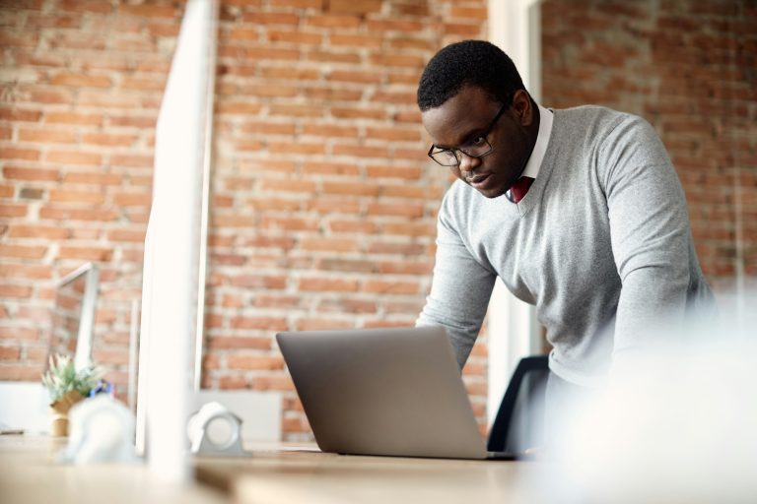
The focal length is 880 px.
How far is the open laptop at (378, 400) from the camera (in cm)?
132.5
